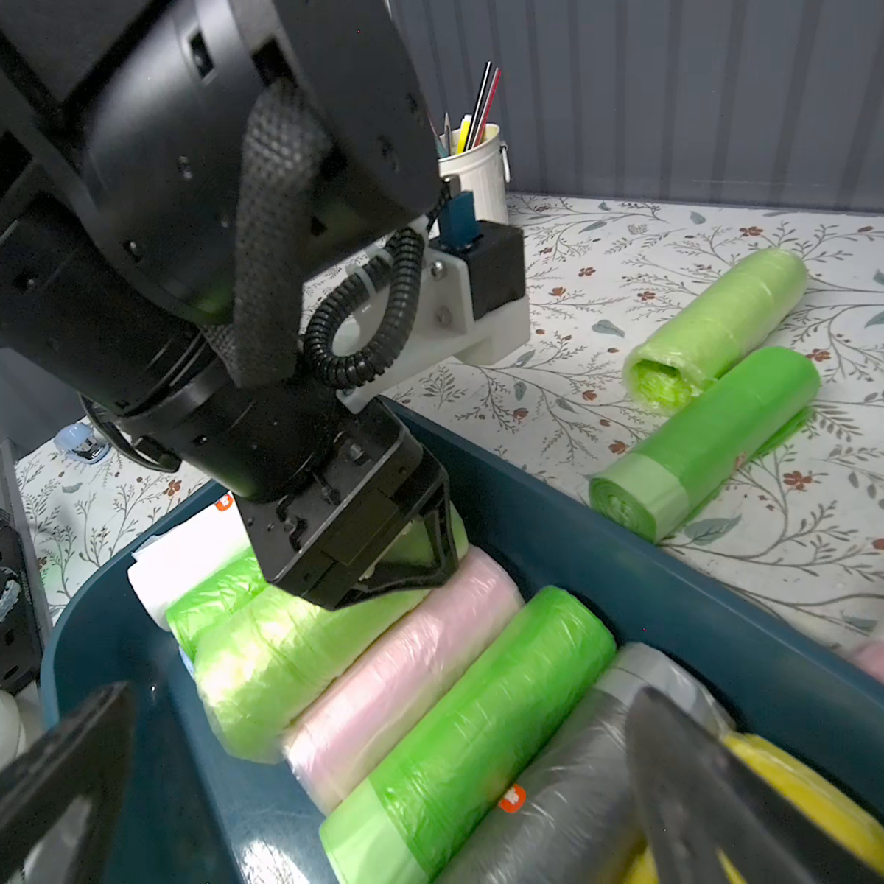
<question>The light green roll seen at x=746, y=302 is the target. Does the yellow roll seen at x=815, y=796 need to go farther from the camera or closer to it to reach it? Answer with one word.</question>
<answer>farther</answer>
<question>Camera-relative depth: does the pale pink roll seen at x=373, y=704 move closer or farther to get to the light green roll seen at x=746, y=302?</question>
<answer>farther</answer>
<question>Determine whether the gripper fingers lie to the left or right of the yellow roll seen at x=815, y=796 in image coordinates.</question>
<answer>left</answer>
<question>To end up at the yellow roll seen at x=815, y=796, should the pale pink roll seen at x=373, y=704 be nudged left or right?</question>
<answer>right</answer>
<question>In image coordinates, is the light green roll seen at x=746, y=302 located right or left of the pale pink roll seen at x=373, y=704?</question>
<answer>right</answer>
